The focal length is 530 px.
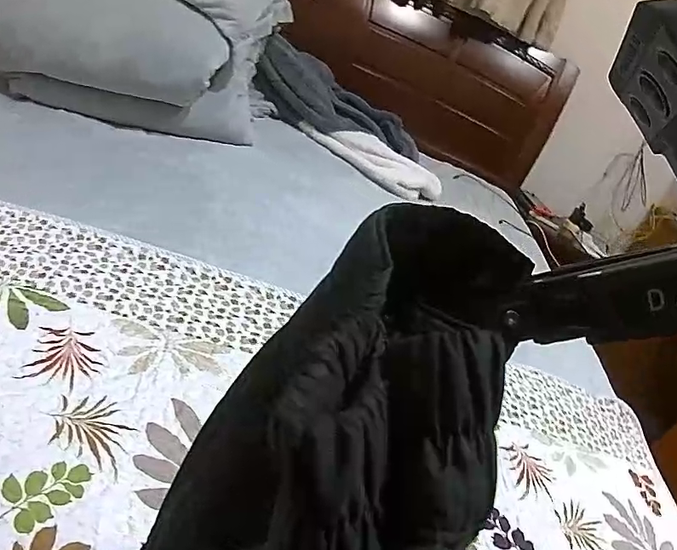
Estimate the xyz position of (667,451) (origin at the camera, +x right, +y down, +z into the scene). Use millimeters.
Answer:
(1322, 643, 1709)

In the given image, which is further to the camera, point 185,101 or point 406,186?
point 406,186

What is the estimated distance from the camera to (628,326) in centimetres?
12.4

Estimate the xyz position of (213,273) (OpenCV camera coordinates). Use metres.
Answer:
(-0.187, -0.006, 0.773)

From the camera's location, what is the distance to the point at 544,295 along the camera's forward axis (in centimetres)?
14.4

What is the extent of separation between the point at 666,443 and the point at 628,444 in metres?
1.254

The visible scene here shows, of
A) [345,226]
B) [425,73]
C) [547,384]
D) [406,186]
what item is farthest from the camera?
[425,73]

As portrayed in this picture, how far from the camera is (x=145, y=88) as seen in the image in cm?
102.6

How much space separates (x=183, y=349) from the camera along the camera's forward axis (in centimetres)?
62.3

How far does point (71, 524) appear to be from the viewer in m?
0.367

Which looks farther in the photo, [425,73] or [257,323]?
[425,73]

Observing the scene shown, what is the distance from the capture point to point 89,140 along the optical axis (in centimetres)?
97.6

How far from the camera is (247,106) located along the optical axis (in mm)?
1214

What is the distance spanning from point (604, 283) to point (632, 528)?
27.81 inches

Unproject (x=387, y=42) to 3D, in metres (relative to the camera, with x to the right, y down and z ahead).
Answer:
(0.168, -0.866, 1.799)

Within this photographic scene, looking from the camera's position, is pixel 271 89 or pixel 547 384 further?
pixel 271 89

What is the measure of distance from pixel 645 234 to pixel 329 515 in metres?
2.623

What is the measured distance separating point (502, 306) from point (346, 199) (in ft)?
3.451

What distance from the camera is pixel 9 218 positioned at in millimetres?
677

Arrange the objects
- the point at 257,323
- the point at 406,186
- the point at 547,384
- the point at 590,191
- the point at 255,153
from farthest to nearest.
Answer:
1. the point at 590,191
2. the point at 406,186
3. the point at 255,153
4. the point at 547,384
5. the point at 257,323

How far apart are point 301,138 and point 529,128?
1.021 meters

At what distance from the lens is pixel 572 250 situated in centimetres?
194.5
